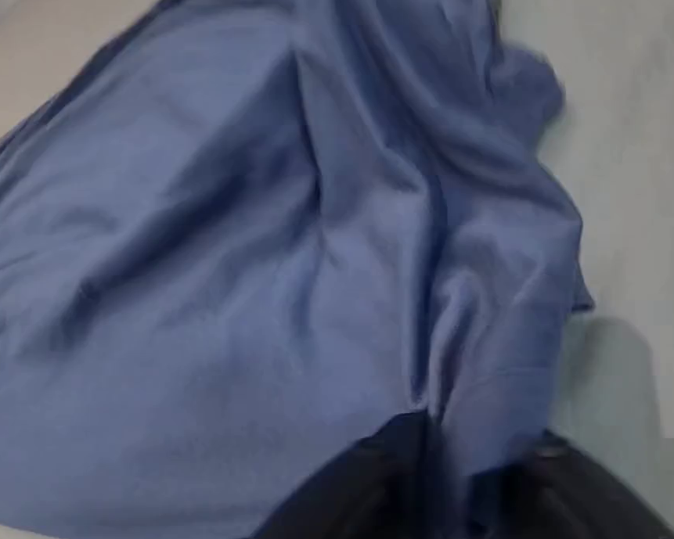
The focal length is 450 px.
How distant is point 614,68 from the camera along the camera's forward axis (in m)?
0.164

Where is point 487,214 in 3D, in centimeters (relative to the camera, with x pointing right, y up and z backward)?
(5.1, 1.9, -14.5)

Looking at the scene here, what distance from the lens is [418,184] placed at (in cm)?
15.3

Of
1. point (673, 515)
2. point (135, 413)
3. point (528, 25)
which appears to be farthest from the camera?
point (528, 25)

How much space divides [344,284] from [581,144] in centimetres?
11.1

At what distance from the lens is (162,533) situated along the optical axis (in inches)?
6.17

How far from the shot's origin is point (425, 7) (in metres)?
0.176

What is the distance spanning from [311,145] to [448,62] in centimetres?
6.8

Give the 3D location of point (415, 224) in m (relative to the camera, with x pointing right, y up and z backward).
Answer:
(0.026, 0.015, -0.147)

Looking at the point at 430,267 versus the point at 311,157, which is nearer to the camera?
the point at 430,267

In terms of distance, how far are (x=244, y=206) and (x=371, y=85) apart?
7.5 centimetres

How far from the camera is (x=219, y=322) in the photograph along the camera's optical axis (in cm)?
17.6

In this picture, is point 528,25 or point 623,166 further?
point 528,25

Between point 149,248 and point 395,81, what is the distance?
129 millimetres

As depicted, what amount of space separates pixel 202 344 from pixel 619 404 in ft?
0.500

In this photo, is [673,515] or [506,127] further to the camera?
[506,127]

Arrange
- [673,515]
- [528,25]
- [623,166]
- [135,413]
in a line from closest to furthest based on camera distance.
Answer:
1. [673,515]
2. [623,166]
3. [135,413]
4. [528,25]

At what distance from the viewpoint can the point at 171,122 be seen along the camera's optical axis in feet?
0.752

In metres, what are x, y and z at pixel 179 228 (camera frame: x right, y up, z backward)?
(-0.071, 0.016, -0.194)

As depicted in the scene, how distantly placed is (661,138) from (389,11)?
0.133 m

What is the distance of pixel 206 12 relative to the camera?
0.264 metres

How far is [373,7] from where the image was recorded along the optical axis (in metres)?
0.173

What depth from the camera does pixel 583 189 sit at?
0.488ft
